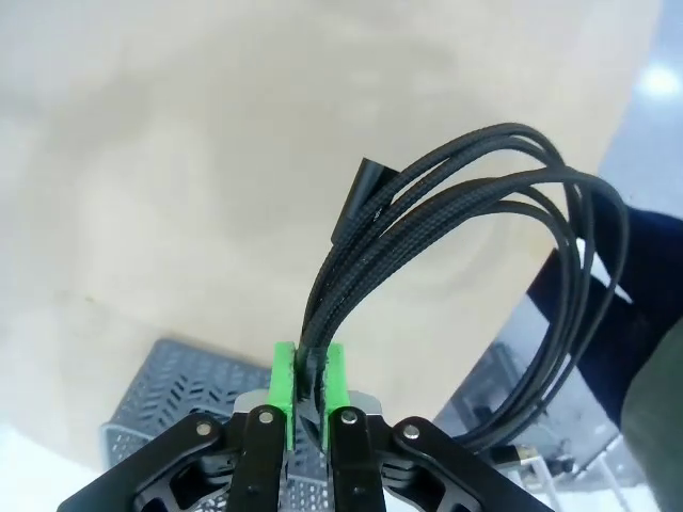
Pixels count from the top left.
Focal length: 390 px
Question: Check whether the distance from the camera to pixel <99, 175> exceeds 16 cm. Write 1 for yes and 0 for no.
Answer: 1

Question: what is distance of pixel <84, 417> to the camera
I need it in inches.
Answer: I'd say 16.3 in.

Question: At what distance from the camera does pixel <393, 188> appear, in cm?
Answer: Depth: 11.6 cm.

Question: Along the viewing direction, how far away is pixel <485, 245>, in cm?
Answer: That's 32.7 cm.

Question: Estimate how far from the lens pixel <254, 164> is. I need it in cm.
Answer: Its depth is about 28.7 cm.

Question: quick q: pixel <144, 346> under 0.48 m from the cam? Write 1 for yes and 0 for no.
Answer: 1

